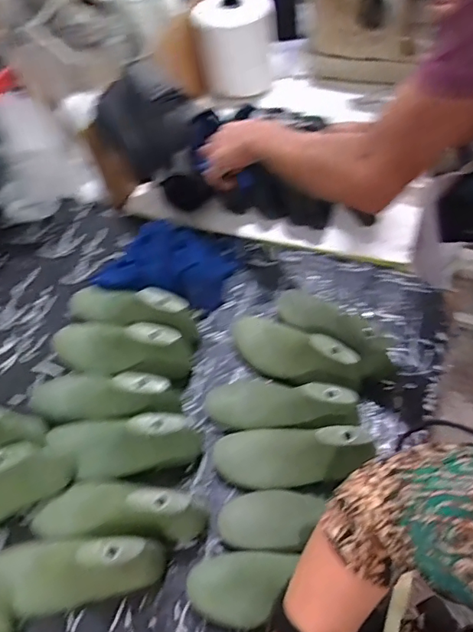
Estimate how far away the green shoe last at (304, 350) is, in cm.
69.3
